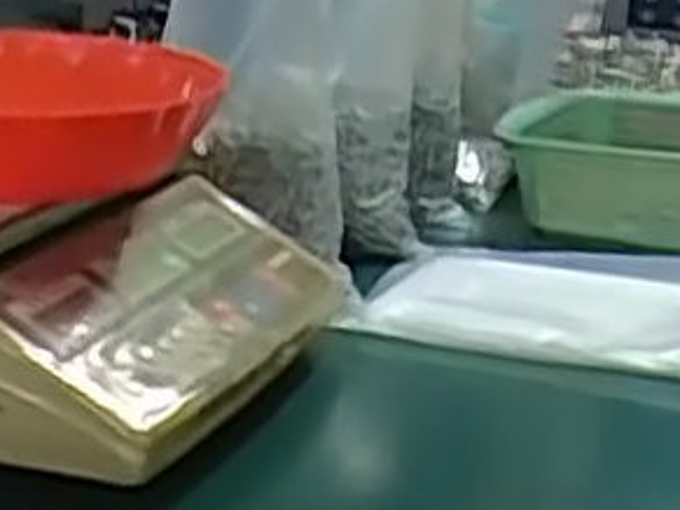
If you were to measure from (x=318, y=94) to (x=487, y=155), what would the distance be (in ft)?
0.728

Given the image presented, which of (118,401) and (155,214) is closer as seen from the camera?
(118,401)

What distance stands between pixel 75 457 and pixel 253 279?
18.9cm

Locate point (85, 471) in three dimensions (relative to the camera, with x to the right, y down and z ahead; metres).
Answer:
(-0.109, 0.094, 0.673)

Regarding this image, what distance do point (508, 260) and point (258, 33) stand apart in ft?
0.702

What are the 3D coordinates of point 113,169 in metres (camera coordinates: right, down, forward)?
(-0.113, -0.043, 0.794)

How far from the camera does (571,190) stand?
1077mm

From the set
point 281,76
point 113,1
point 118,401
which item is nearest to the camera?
point 118,401

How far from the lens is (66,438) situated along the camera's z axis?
67.0 cm

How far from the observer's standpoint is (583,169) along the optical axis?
1075 mm

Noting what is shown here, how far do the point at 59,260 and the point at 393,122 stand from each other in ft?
1.261

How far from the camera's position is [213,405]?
2.360 feet

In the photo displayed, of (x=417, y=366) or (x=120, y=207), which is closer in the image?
(x=120, y=207)

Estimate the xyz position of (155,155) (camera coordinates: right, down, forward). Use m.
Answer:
(-0.093, -0.050, 0.794)

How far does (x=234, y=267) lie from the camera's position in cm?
83.2

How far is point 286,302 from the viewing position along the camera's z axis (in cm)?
83.9

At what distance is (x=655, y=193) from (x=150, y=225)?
40.4 cm

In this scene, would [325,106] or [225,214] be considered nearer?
[225,214]

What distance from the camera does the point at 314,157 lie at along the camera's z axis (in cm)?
95.2

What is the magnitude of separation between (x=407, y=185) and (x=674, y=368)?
299 millimetres

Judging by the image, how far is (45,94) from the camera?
877mm

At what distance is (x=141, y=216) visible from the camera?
2.700ft

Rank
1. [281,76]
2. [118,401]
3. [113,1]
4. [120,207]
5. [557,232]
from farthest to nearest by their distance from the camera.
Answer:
[113,1] → [557,232] → [281,76] → [120,207] → [118,401]
